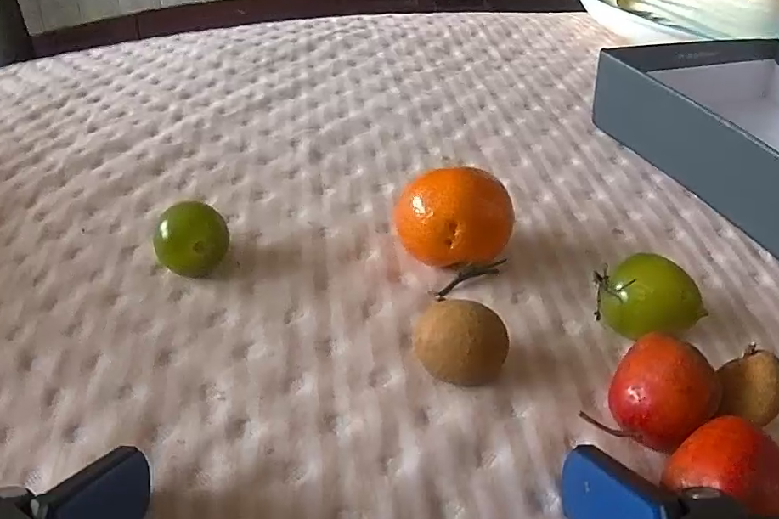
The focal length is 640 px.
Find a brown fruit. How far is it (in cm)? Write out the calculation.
Pixel: (460, 342)
Endpoints: (413, 330), (507, 353)
Apparent size = sqrt((507 - 413)^2 + (353 - 330)^2) = 97 px
Physical size ≈ 2.8 cm
Depth = focal length * physical size / apparent size = 640 * 2.8 / 97 = 18.5 cm
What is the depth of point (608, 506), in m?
0.115
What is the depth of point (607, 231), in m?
0.239
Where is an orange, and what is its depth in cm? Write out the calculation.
Pixel: (454, 216)
Endpoints: (394, 223), (512, 210)
Apparent size = sqrt((512 - 394)^2 + (223 - 210)^2) = 119 px
Physical size ≈ 4.0 cm
Depth = focal length * physical size / apparent size = 640 * 4.0 / 119 = 21.5 cm
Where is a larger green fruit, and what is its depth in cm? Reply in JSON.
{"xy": [648, 292], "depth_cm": 18.1}
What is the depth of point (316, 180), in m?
0.273
